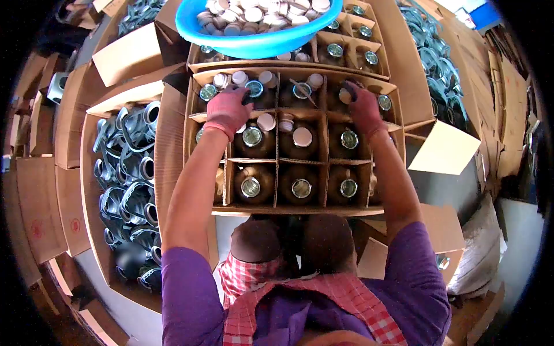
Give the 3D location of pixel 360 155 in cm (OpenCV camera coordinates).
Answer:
(25.3, -5.5, 48.0)

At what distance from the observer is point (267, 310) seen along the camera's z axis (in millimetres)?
212

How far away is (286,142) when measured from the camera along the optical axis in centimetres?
45.4

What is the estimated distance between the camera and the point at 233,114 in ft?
1.058

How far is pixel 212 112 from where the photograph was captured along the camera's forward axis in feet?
1.056

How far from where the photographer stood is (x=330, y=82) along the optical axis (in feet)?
1.285

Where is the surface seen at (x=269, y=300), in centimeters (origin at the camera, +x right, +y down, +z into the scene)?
(-0.8, 19.4, 22.7)

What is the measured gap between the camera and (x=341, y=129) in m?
0.471

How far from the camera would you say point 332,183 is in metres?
0.453

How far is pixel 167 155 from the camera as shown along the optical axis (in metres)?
0.372

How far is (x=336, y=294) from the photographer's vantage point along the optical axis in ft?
0.661

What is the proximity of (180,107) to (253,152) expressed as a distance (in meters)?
0.234

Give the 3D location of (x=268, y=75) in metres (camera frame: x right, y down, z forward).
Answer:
(-0.014, -0.248, 0.397)
